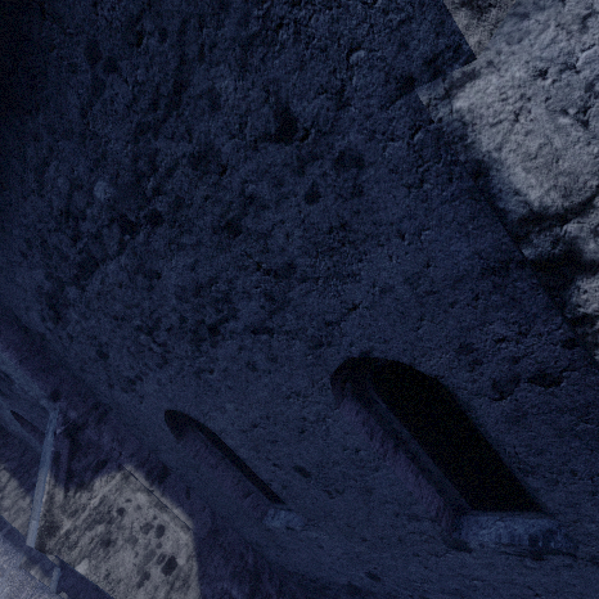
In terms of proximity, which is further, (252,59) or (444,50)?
(252,59)

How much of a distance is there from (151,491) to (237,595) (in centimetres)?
212

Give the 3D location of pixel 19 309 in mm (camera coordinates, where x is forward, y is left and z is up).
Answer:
(5024, 3392, -125)

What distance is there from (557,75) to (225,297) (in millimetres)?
2261

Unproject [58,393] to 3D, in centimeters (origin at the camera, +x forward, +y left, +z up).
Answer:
(547, 321, -127)

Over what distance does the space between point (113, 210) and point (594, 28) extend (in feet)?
9.31

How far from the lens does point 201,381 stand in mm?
3919

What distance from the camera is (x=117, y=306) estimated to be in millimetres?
3828

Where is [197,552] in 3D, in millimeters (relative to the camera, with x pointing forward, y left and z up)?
(5942, 1498, -3714)

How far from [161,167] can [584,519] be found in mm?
3465

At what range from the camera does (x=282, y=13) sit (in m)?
1.71

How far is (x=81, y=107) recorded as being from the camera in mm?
2556

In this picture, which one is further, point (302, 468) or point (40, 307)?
point (40, 307)

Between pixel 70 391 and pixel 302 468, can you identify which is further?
pixel 70 391

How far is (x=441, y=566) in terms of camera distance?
3.84m

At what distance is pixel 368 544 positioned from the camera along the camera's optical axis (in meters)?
4.32

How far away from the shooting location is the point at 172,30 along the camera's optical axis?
1983 millimetres

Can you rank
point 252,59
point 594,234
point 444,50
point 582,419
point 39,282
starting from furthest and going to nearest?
point 39,282
point 582,419
point 252,59
point 444,50
point 594,234

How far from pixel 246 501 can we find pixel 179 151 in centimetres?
472

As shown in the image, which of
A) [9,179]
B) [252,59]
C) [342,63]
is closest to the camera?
[342,63]

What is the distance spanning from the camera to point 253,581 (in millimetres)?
6255

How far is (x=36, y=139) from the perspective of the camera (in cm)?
295

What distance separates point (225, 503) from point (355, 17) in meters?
5.86
